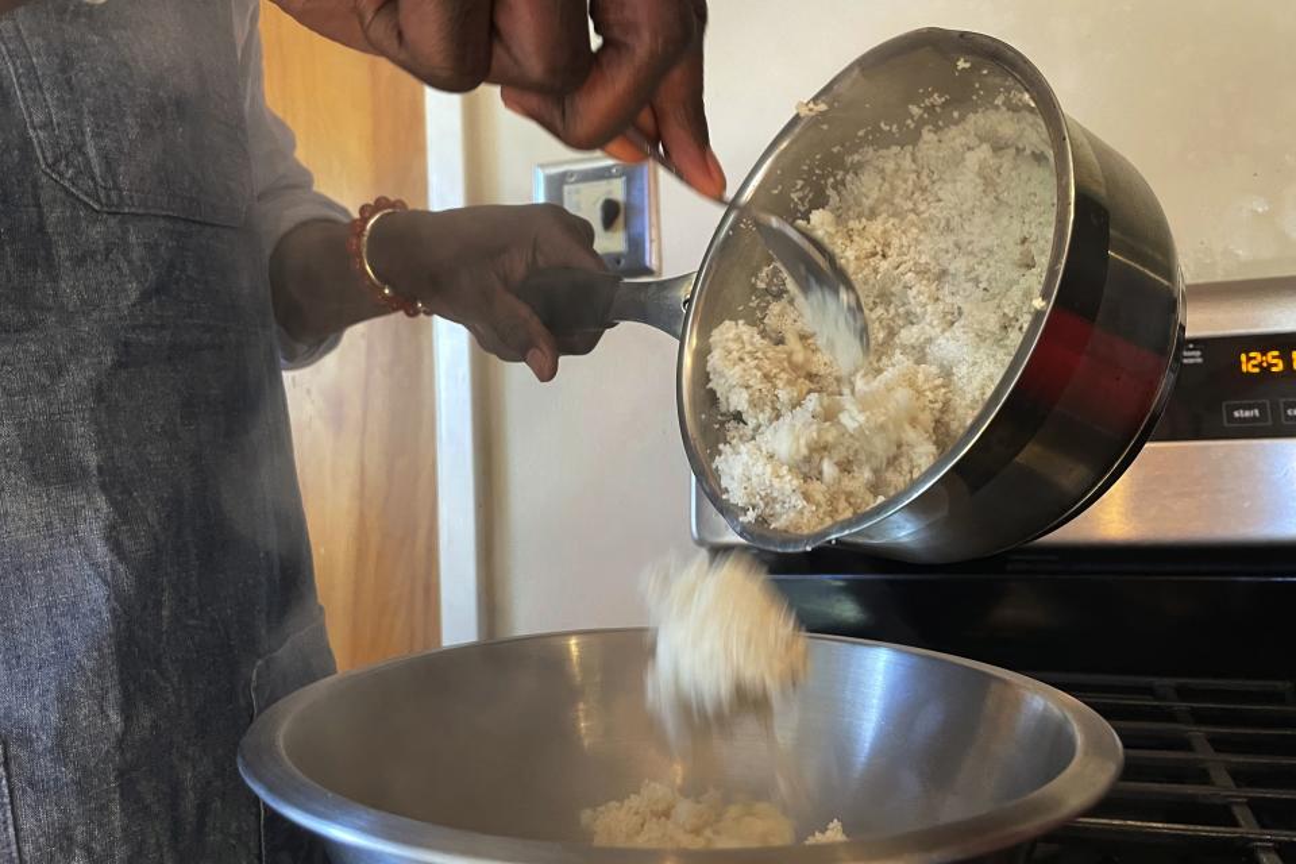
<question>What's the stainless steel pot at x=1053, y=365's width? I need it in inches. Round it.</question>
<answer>Looks like 8 in.</answer>
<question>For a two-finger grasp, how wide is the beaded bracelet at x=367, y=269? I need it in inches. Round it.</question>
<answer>It measures about 2 in.</answer>
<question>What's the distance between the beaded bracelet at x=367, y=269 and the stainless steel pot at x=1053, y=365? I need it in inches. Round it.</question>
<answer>Somewhere around 15 in.</answer>
